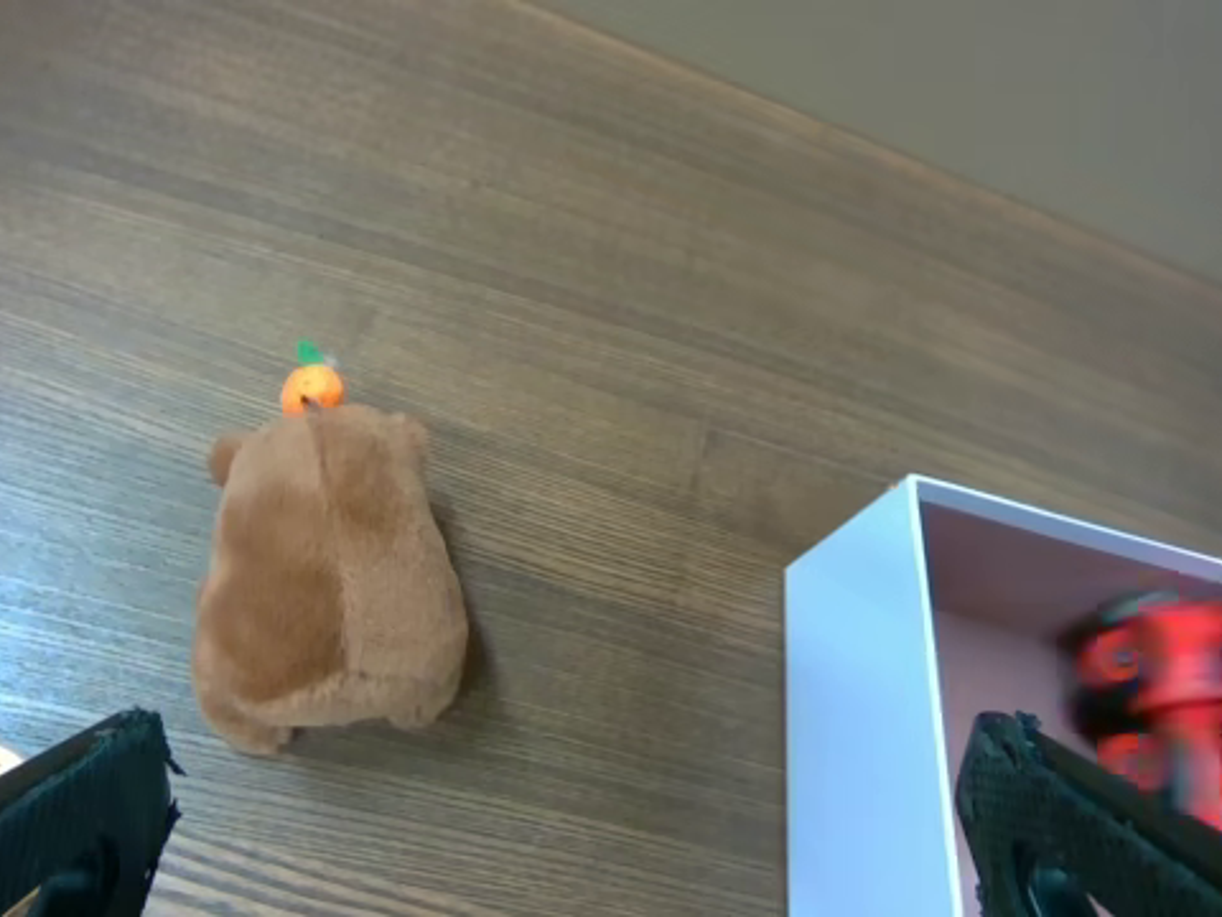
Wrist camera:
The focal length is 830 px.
1. Please work out how wide the plush is.
a) 0.069 m b) 0.037 m
a)
2. What is the distance between the camera and the container?
a) 0.501 m b) 0.293 m
b)
3. Which one is farther, camera-wise: the truck or the plush?
a) the truck b) the plush
a)
